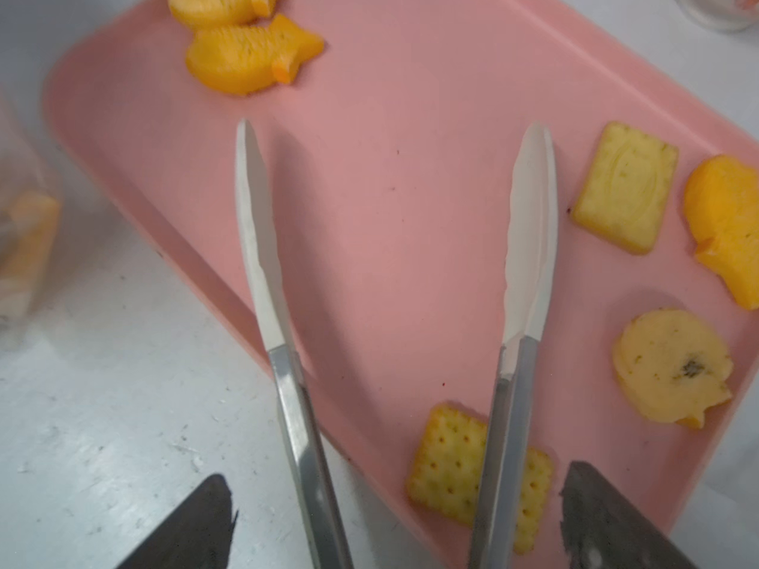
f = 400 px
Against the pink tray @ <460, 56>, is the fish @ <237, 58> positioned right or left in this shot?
Left.
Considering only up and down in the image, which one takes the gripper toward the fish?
Up.
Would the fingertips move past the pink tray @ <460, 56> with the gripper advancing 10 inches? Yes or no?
Yes.
